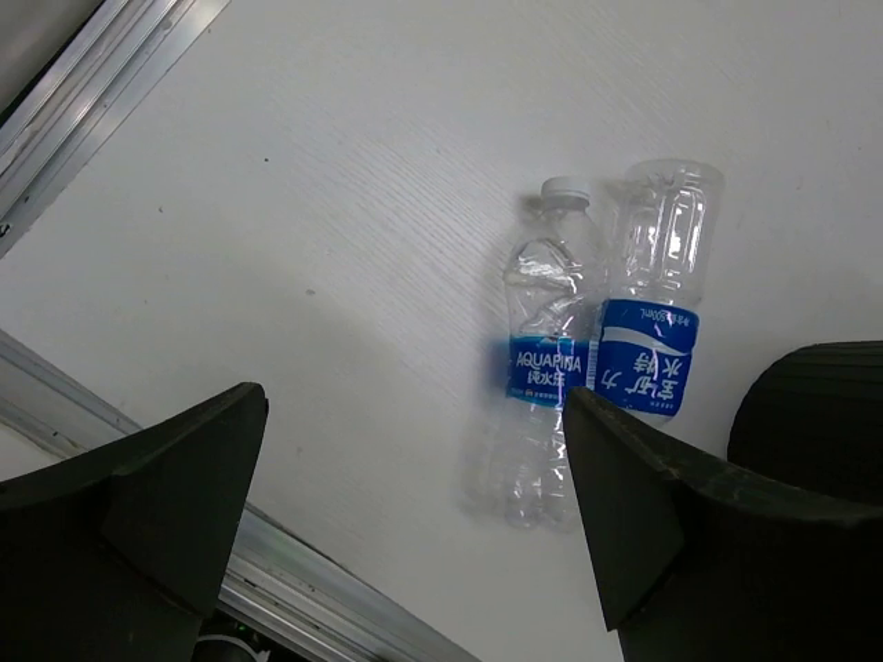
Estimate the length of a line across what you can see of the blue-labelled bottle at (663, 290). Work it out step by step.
True size ≈ 6.4 cm
Edges: (610, 282), (700, 297)
Apparent size = √((700 − 610)² + (297 − 282)²) = 91 px
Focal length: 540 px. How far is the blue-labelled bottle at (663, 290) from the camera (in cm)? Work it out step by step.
Distance from the camera = focal length × true size ÷ apparent size = 540 × 6.4 ÷ 91 = 38.0 cm
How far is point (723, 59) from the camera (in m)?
0.407
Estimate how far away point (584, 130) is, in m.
0.389
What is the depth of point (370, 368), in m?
0.367
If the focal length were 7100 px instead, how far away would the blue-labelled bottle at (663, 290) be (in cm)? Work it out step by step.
Distance from the camera = focal length × true size ÷ apparent size = 7100 × 6.4 ÷ 91 = 499.3 cm
